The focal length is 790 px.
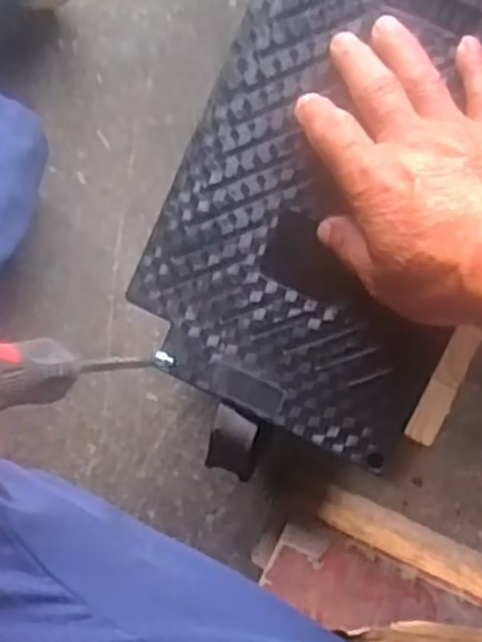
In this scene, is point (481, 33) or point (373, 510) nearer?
point (481, 33)

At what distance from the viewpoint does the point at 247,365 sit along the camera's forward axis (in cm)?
44.6

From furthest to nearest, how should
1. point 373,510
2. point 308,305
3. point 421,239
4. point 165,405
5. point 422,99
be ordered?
1. point 165,405
2. point 373,510
3. point 308,305
4. point 422,99
5. point 421,239

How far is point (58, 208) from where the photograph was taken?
625 mm

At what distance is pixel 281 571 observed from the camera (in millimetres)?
493

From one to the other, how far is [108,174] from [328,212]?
24.5 centimetres

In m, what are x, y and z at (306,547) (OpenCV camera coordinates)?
(0.042, 0.144, 0.490)

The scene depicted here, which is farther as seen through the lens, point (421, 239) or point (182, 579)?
point (182, 579)

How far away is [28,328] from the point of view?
2.078 ft

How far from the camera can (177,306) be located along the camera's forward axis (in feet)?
1.487

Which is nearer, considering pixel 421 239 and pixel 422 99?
pixel 421 239

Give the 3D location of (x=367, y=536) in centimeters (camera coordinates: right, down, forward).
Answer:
(8.3, 14.1, 50.3)

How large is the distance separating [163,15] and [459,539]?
0.451 meters

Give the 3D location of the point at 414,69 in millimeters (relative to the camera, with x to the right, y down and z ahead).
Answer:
(86, -124, 396)

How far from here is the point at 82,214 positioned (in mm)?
623

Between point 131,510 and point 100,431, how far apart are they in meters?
0.068

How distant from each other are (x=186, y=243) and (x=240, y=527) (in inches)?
10.27

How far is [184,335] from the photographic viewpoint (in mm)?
454

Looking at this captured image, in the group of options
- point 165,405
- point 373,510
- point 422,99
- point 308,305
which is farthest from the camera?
point 165,405

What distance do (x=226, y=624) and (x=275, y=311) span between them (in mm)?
170

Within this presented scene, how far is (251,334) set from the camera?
44.6cm

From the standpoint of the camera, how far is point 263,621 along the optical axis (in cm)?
40.6

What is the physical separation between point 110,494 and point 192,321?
23.5 cm
